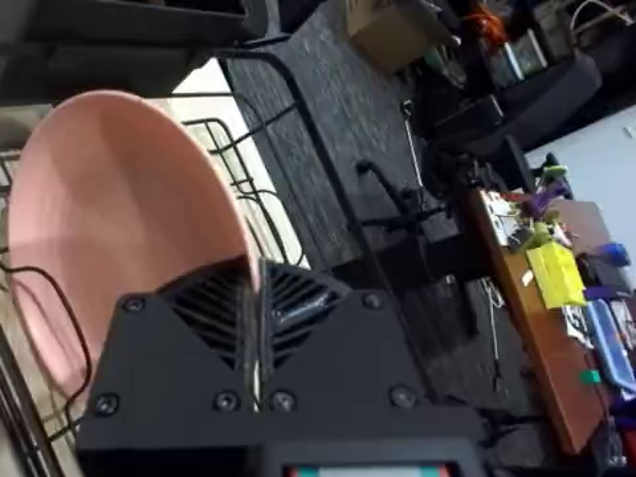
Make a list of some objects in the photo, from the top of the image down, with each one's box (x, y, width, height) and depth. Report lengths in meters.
1. cardboard box: [344, 0, 108, 73]; 2.414 m
2. black office chair: [428, 52, 174, 140]; 1.637 m
3. wooden desk: [468, 189, 142, 265]; 1.101 m
4. yellow box: [526, 242, 61, 67]; 1.194 m

